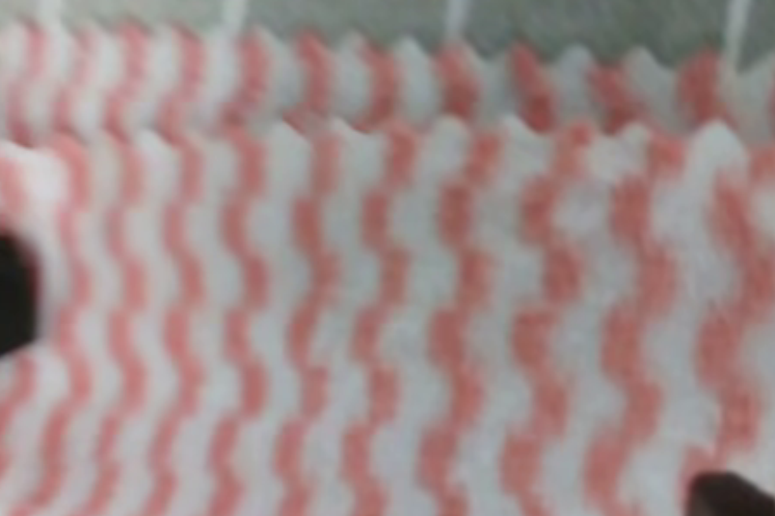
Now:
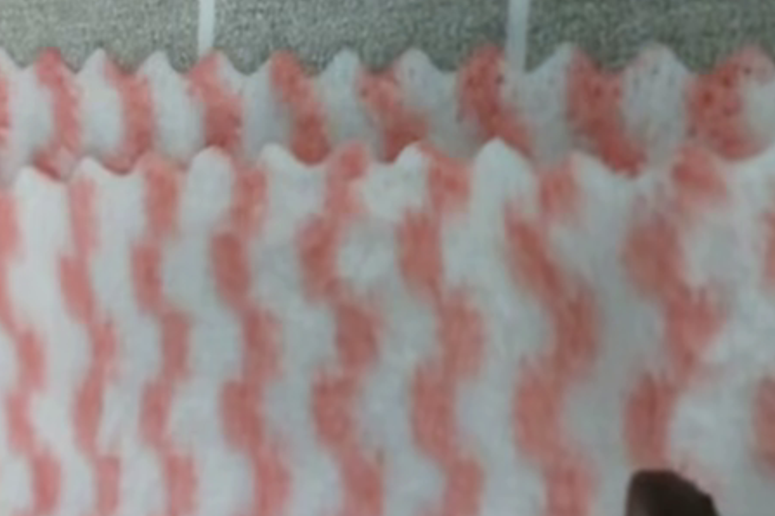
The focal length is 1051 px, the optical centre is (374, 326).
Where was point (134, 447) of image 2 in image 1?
[343, 361]
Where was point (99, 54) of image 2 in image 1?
[354, 35]
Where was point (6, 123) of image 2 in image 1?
[261, 86]
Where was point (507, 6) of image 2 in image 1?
[726, 21]
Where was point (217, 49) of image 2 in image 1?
[462, 38]
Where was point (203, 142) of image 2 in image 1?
[440, 112]
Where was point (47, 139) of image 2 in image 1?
[298, 101]
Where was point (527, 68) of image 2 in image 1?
[740, 69]
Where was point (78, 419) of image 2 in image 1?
[295, 336]
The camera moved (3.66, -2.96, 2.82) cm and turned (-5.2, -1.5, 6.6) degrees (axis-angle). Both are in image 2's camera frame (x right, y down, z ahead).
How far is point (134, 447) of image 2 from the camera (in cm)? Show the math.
Match in image 1: (343, 361)
Lens distortion: small
Corrected for the turn = (343, 361) rotated by (5.2, 1.5, -6.6) degrees = (369, 267)
Disparity in x = 369 − 134 = 235 px
Pixels from centre = 369 − 374 = -5 px
Depth = (focal length × move right − pixels from centre × move ahead) ÷ disparity = (1051 × 3.66 − (-5) × 2.82) ÷ 235 = (3846.66 − (-14.1)) ÷ 235 = 3860.76 ÷ 235 = 16.4 cm
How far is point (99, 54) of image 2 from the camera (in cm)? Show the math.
Match in image 1: (354, 35)
Lens distortion: small
Corrected for the turn = (354, 35) rotated by (5.2, 1.5, -6.6) degrees = (341, -67)
Disparity in x = 341 − 99 = 242 px
Pixels from centre = 341 − 374 = -33 px
Depth = (focal length × move right − pixels from centre × move ahead) ÷ disparity = (1051 × 3.66 − (-33) × 2.82) ÷ 242 = (3846.66 − (-93.06)) ÷ 242 = 3939.72 ÷ 242 = 16.3 cm
